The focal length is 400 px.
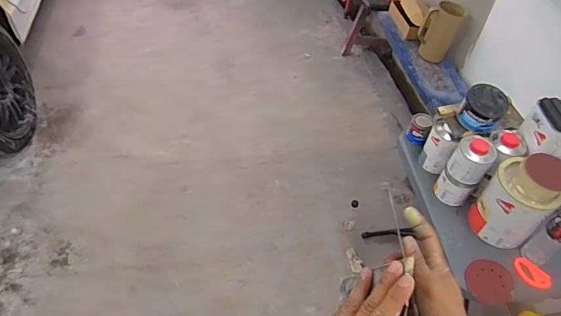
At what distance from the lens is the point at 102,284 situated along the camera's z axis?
5.556 ft

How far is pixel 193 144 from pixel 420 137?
4.403 ft

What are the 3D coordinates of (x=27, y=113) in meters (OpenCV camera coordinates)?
(-1.302, -0.225, 2.238)

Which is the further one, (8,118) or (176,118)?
(176,118)

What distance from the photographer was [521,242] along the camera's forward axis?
39.79 inches

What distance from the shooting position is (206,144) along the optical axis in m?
2.25

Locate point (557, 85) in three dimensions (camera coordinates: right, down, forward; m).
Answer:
(1.045, -0.275, 1.443)

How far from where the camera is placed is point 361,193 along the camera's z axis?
2133 millimetres

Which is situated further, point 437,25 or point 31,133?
point 31,133

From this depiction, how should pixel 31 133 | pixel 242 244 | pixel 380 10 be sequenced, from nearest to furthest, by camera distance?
1. pixel 242 244
2. pixel 31 133
3. pixel 380 10

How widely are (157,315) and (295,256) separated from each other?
603mm

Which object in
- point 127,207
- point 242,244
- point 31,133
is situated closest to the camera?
point 242,244

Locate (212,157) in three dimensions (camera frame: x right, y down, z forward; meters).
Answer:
(-0.356, -0.001, 2.177)

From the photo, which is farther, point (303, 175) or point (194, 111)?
point (194, 111)

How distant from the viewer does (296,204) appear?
6.214ft

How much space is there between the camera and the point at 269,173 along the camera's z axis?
2.05 meters

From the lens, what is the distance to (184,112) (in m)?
2.44

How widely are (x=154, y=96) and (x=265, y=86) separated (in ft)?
2.19

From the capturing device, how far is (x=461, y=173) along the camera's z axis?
1052 mm

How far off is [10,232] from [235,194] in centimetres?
97.0

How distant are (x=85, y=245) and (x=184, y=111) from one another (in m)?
0.95

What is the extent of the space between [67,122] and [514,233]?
2.26 meters

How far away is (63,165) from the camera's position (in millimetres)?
2110
